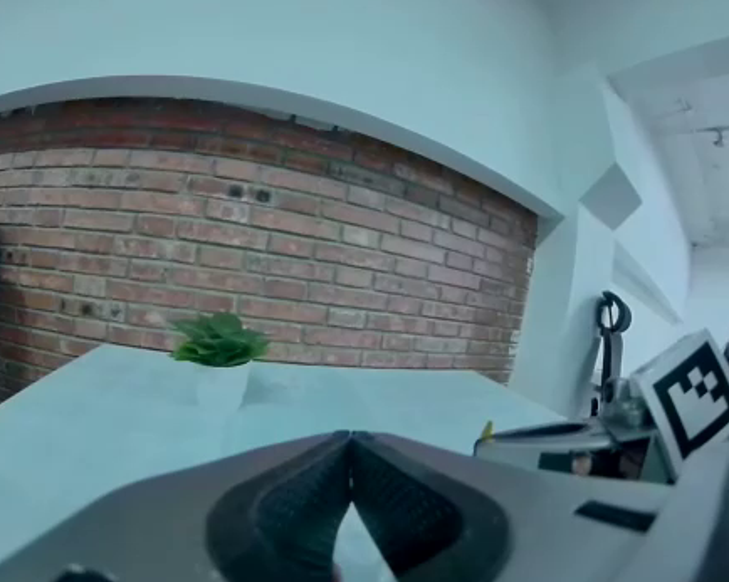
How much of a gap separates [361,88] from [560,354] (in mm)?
1094

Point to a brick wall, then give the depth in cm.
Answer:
[237,232], 59.7 cm

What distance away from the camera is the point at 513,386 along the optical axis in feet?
3.187

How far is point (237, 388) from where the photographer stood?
37.7 centimetres

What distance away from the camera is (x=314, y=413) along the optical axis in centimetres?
43.7

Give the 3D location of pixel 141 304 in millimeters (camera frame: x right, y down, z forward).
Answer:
(-568, 26, 519)

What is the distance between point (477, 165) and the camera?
2.264 feet

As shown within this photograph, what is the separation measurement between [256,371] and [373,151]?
692 mm

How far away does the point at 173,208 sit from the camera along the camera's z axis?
1.757 ft

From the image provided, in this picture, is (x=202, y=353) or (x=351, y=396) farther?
(x=351, y=396)

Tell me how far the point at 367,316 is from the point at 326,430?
1.284 ft

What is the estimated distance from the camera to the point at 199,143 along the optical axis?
1.772 ft

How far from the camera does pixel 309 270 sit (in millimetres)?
670

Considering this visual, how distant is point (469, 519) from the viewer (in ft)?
0.134

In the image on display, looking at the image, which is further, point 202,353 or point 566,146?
point 566,146

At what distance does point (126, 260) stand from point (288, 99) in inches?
22.28

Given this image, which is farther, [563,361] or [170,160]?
[563,361]

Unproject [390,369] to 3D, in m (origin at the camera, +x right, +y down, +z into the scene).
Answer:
(0.083, 0.247, 0.768)
